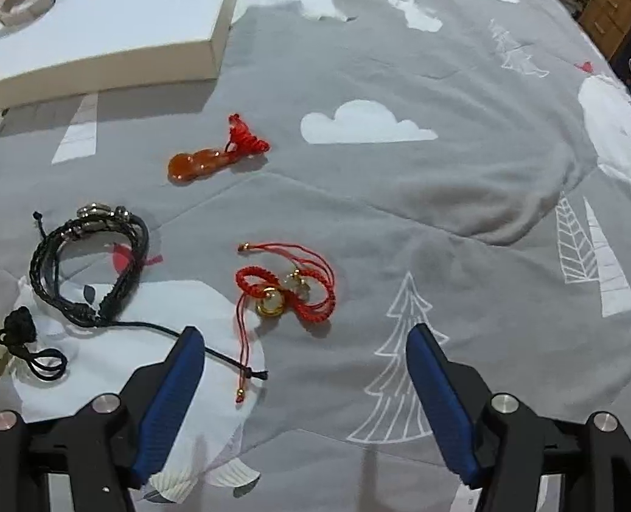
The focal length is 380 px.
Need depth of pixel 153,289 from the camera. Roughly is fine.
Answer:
About 0.17 m
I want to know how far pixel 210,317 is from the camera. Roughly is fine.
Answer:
About 0.17 m
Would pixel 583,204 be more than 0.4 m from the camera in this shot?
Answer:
No
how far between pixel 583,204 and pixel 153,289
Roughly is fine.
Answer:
About 0.26 m
